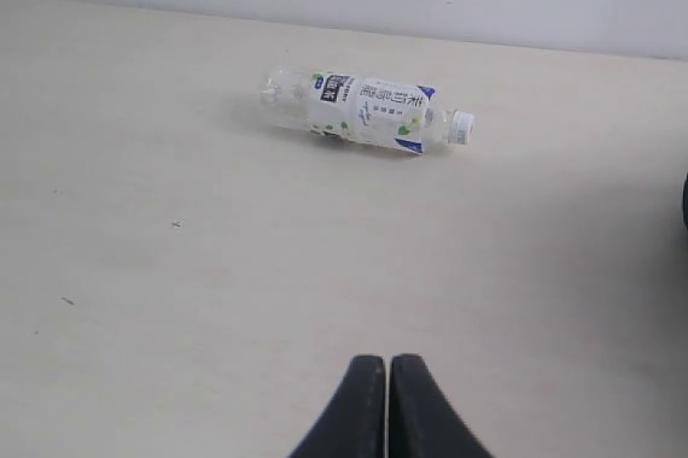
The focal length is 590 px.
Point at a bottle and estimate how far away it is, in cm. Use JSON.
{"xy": [366, 111], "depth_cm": 55.8}
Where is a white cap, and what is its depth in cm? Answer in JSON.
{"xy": [462, 121], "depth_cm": 55.4}
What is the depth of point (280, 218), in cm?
53.1
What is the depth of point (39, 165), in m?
0.59
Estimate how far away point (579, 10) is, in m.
0.69
